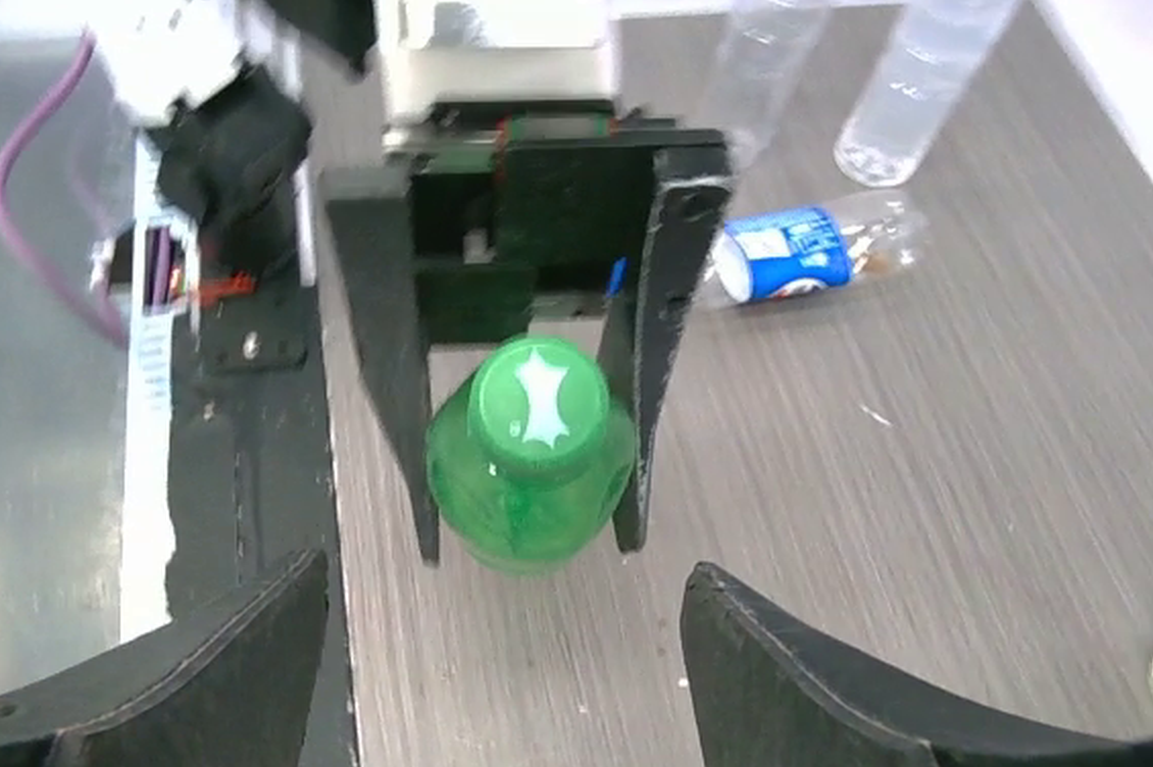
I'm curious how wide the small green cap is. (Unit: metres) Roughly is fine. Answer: Roughly 0.03 m
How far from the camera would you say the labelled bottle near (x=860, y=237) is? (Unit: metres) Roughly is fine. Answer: Roughly 0.56 m
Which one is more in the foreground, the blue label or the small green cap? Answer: The small green cap
